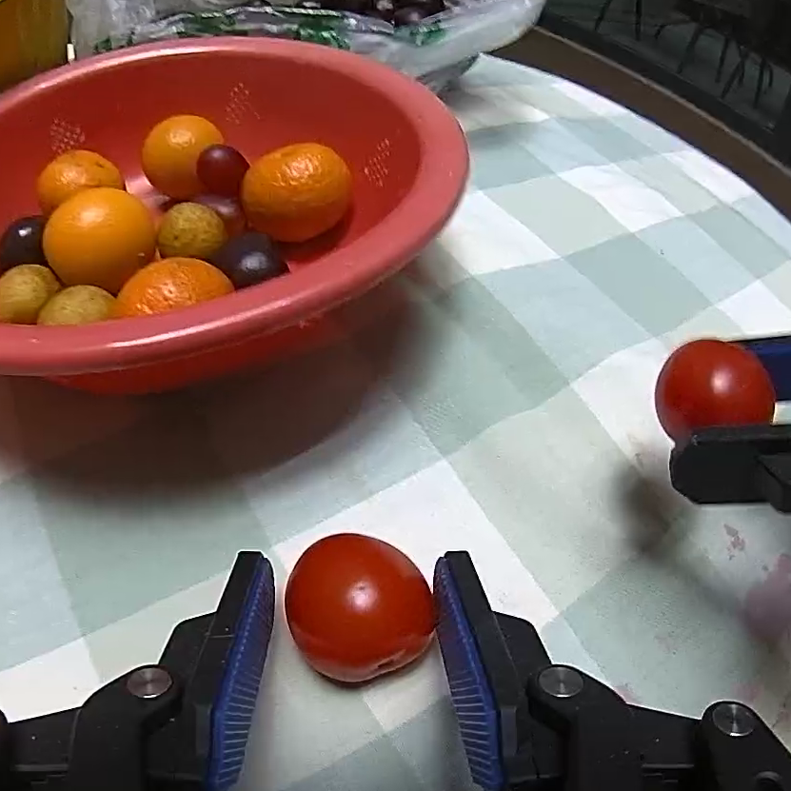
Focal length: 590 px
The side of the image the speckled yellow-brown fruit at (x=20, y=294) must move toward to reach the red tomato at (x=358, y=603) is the right.
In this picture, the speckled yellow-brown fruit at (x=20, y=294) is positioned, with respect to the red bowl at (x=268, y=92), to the left.
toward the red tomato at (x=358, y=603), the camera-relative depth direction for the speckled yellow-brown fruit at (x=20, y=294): closer
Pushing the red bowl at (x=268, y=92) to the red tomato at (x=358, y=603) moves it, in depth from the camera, closer
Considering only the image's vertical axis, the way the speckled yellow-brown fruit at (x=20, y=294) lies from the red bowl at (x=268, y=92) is down.
